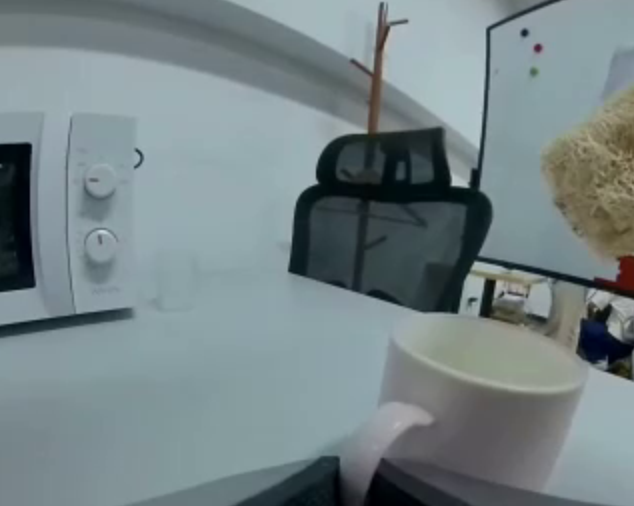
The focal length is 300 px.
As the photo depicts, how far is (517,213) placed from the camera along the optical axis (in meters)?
0.83

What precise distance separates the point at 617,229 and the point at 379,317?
381 mm

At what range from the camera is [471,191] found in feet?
1.97

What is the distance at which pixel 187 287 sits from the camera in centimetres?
43.1

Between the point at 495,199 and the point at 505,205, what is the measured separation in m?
0.05

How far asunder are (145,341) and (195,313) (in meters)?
0.11

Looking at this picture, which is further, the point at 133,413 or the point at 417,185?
the point at 417,185

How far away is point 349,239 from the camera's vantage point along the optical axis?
0.77m

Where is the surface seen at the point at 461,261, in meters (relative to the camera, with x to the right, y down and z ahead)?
(0.291, 0.009, 0.577)

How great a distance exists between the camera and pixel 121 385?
0.709 feet

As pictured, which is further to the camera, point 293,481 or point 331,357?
point 331,357

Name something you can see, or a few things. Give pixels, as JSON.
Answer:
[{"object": "cup", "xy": [499, 413]}]

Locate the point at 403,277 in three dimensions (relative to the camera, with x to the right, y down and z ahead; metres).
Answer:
(0.189, 0.050, 0.648)

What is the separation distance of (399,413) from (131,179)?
397mm

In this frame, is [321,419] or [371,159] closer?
[321,419]

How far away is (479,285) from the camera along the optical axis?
7.407 feet

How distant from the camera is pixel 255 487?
0.232 feet

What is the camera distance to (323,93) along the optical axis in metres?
1.13
